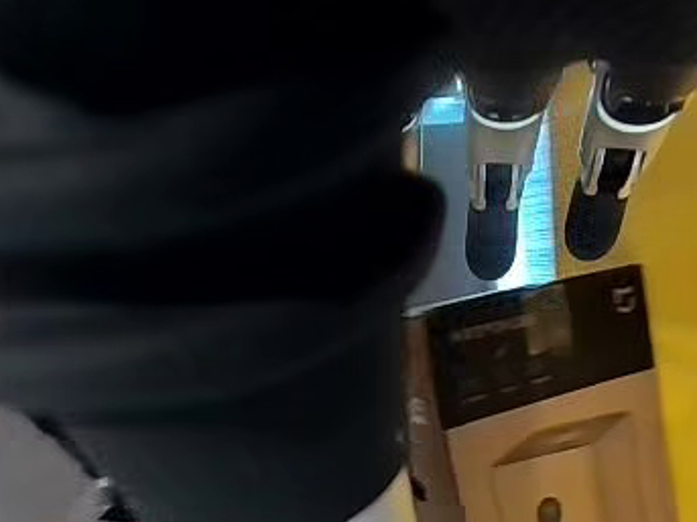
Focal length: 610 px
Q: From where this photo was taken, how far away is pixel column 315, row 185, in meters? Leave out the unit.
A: 0.063
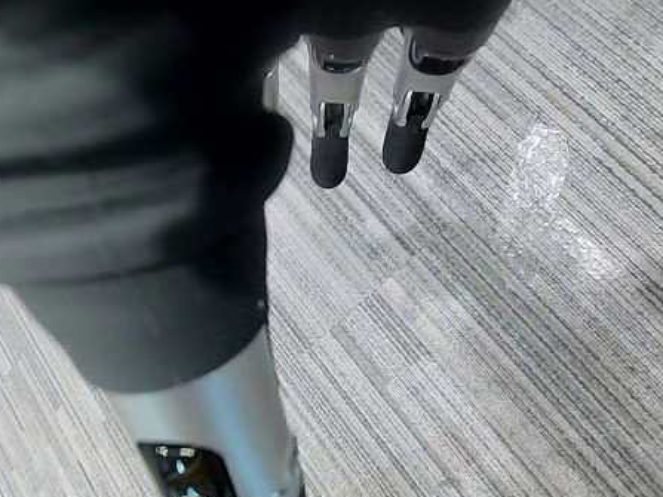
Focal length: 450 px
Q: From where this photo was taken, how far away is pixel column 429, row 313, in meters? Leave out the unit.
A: 0.613
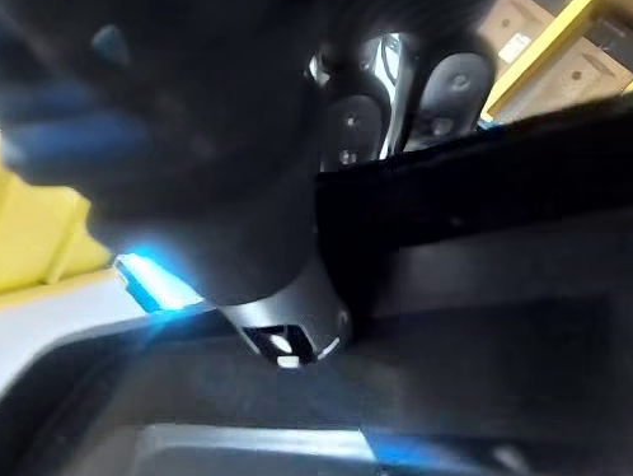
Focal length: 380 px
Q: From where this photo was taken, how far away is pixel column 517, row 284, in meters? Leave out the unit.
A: 0.088
